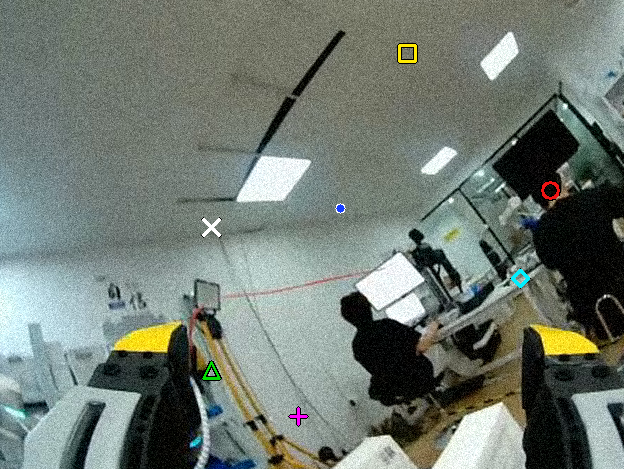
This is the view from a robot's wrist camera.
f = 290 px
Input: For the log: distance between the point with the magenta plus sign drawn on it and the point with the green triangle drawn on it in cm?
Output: Approximately 90 cm.
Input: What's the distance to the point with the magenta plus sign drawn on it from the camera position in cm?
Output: Approximately 235 cm.
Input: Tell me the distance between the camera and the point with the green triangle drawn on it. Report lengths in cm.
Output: Approximately 213 cm.
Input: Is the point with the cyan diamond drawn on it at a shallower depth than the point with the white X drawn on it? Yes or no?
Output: Yes.
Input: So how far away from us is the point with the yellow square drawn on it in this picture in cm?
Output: Approximately 206 cm.
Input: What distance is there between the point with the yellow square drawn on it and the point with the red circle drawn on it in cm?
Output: Approximately 169 cm.
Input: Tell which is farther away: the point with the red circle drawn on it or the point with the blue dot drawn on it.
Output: The point with the blue dot drawn on it.
